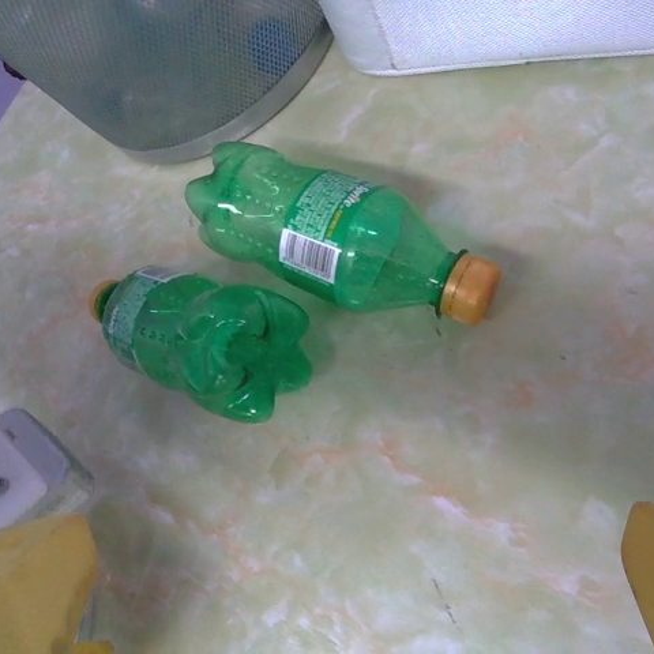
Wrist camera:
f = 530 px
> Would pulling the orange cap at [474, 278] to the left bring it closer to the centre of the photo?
Yes
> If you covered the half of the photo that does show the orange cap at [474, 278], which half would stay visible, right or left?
Left
